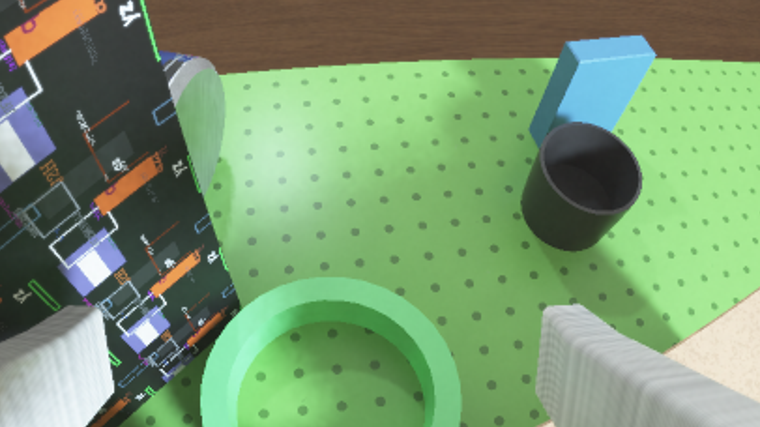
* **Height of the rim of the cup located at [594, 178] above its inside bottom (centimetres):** 3.0
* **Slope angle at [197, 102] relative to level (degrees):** 90
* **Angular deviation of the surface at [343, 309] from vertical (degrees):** 1
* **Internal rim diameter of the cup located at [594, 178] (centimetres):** 4.6
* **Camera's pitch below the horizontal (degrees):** 59
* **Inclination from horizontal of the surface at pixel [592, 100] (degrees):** 90
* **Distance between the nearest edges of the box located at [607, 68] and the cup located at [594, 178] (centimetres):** 1.2
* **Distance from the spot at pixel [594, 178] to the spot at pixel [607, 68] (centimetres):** 5.8
